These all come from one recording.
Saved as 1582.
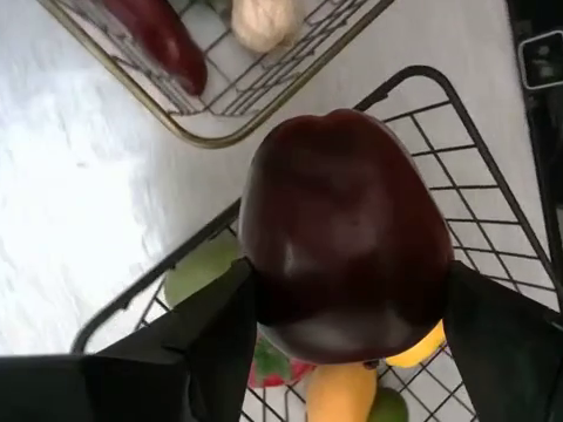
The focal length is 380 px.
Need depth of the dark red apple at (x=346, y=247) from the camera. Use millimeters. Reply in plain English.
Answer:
The camera depth at the dark red apple at (x=346, y=247) is 88 mm.
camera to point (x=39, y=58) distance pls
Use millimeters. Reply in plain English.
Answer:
Point (x=39, y=58) appears at a camera distance of 258 mm.
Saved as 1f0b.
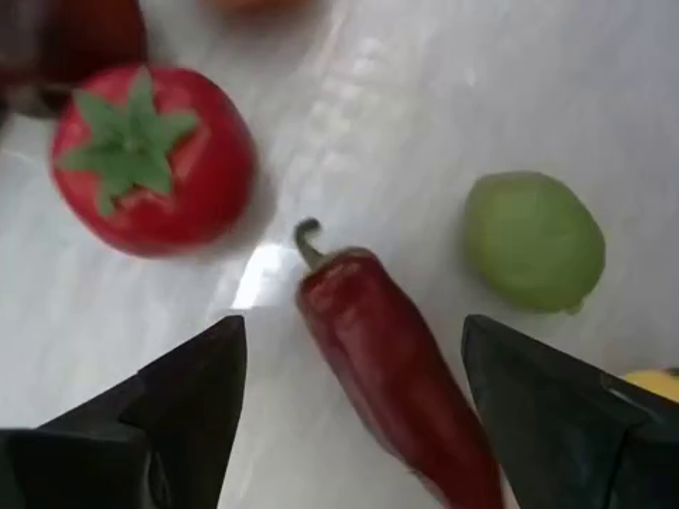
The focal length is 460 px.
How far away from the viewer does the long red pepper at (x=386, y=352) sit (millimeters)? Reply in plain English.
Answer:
The long red pepper at (x=386, y=352) sits 169 mm from the camera.
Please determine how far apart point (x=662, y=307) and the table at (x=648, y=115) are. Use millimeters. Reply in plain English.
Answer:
The estimated distance from the table at (x=648, y=115) to point (x=662, y=307) is 87 mm.
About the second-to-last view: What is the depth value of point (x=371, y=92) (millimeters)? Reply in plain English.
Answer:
From the look of it, point (x=371, y=92) is 311 mm from the camera.
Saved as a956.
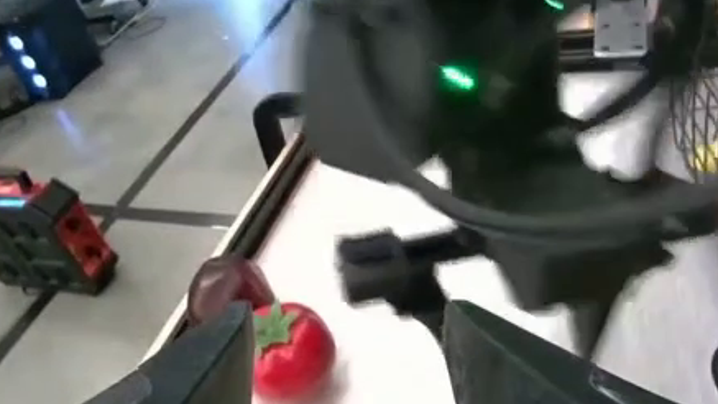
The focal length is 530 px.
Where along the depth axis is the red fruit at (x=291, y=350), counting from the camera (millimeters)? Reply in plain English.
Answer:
Relative to the camera, the red fruit at (x=291, y=350) sits at a depth of 334 mm.
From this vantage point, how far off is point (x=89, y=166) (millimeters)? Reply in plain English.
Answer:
The picture puts point (x=89, y=166) at a depth of 2480 mm.
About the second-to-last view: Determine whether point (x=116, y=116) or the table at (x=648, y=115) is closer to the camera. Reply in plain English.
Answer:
When point (x=116, y=116) and the table at (x=648, y=115) are compared by distance to the camera, the closer is point (x=116, y=116).
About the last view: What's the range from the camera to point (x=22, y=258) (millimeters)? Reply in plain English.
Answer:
The depth of point (x=22, y=258) is 1725 mm.
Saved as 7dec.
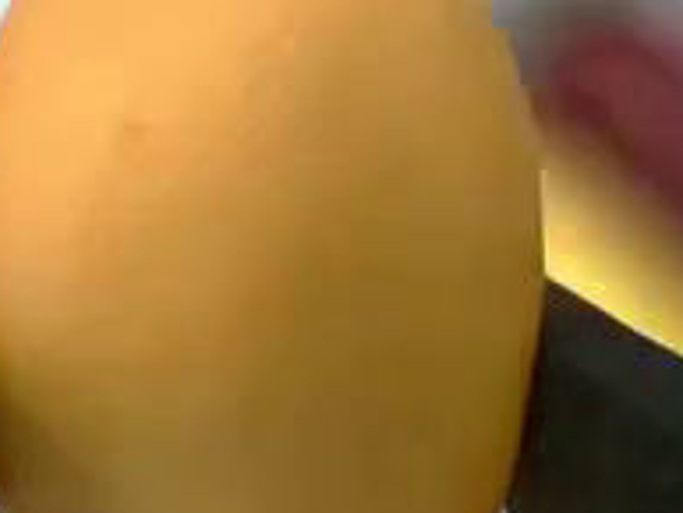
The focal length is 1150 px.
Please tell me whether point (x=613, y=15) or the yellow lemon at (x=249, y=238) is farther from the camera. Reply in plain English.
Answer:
Of point (x=613, y=15) and the yellow lemon at (x=249, y=238), the more distant from the viewpoint is point (x=613, y=15).
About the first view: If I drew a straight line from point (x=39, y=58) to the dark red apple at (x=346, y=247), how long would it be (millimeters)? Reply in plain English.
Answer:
Going straight from point (x=39, y=58) to the dark red apple at (x=346, y=247) covers 264 mm.
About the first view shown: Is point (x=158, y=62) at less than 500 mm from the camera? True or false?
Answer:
true
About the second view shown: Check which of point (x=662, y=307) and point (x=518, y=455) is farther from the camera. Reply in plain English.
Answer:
Of point (x=662, y=307) and point (x=518, y=455), the more distant from the viewpoint is point (x=662, y=307).
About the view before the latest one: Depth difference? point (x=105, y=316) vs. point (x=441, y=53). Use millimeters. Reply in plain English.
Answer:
Relative to the camera, point (x=105, y=316) is deeper than point (x=441, y=53) by 1515 mm.
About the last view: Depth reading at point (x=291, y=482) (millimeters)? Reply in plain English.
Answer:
From the lens, point (x=291, y=482) is about 85 mm away.
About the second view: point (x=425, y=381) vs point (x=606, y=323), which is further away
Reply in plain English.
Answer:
Measured from the camera, the farther of point (x=425, y=381) and point (x=606, y=323) is point (x=606, y=323).
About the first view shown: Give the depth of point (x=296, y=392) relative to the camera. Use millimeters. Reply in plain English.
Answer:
Point (x=296, y=392) has a depth from the camera of 316 mm.
